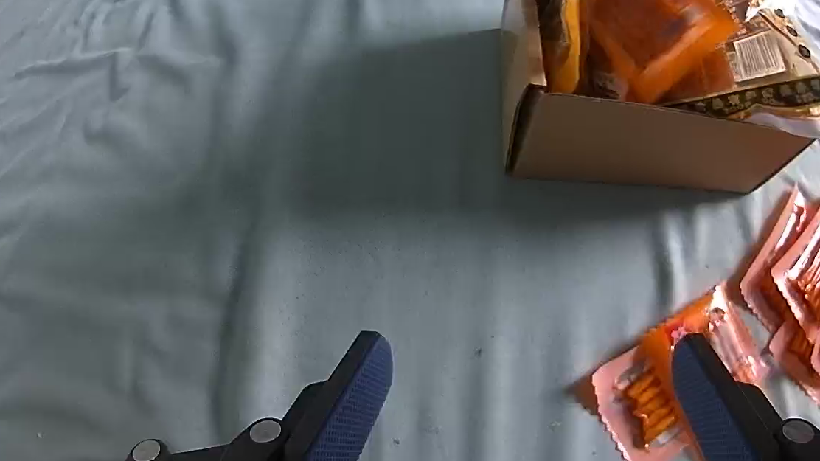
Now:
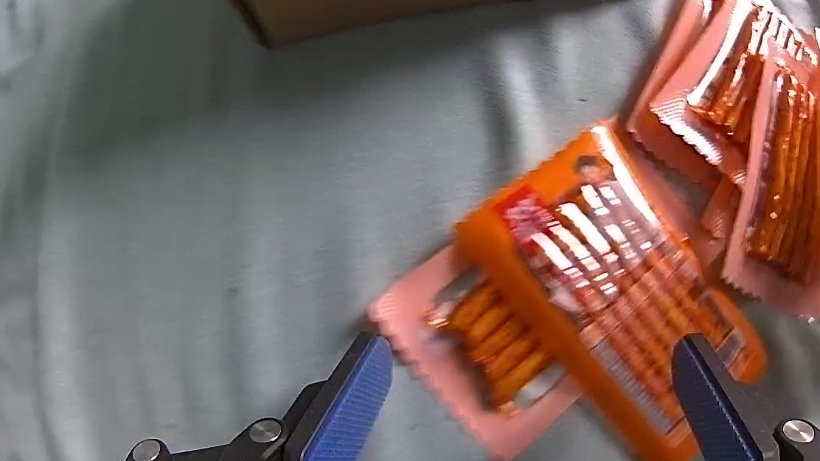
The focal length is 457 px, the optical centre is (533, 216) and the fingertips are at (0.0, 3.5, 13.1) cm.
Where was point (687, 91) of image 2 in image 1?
[787, 270]
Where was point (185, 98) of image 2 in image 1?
[432, 189]
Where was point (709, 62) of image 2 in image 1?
[801, 252]
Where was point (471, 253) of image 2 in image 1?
[645, 354]
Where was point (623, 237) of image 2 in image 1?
[724, 355]
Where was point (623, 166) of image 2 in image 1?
[729, 313]
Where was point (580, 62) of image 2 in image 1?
[708, 240]
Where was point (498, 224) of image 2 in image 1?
[666, 339]
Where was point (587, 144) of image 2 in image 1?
[711, 298]
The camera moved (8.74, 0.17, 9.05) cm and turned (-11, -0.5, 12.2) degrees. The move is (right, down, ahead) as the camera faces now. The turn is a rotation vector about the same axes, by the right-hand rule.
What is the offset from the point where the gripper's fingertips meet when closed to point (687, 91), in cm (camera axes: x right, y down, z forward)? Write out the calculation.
In image 1: (787, 270)
Lens distortion: too large to triangulate
Depth ≈ 16.7 cm
Right of the camera ≈ 6.0 cm
Down from the camera ≈ -4.9 cm
From the fingertips = (right, down, depth) - fingertips = (6.0, -4.9, 16.7) - (0.0, 3.5, 13.1) = (6.0, -8.4, 3.6) cm
Between the fingers? no
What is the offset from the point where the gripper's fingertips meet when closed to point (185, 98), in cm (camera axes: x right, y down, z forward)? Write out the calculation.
In image 1: (432, 189)
Lens distortion: too large to triangulate
Depth ≈ 14.6 cm
Right of the camera ≈ -14.7 cm
Down from the camera ≈ -5.0 cm
From the fingertips = (right, down, depth) - fingertips = (-14.7, -5.0, 14.6) - (0.0, 3.5, 13.1) = (-14.7, -8.5, 1.5) cm
Between the fingers? no
